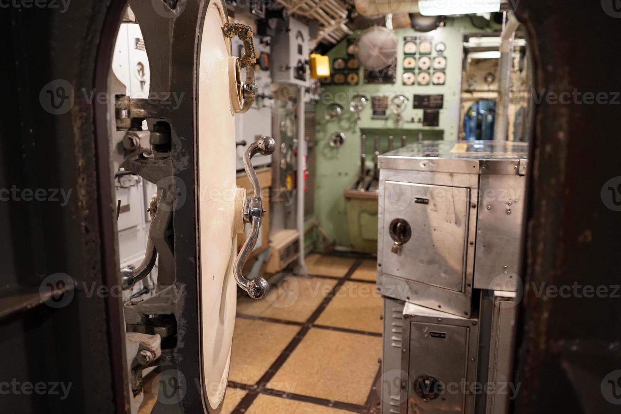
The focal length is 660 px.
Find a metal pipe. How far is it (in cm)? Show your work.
Pixel: (301, 178)
Edge pixels: (301, 87), (301, 273)
Apparent size = 273 - 87 = 186 px
Physical size ≈ 118.5 cm
Depth = focal length · physical size / apparent size = 660 · 118.5 / 186 = 420.5 cm
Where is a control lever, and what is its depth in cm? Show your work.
Pixel: (253, 218)
Edge pixels: (250, 297), (261, 136)
Apparent size = √((261 - 250)² + (297 - 136)²) = 161 px
Physical size ≈ 42.2 cm
Depth = focal length · physical size / apparent size = 660 · 42.2 / 161 = 173.0 cm
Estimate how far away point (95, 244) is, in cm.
142.9
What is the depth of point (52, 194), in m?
1.439
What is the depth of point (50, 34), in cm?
142.0
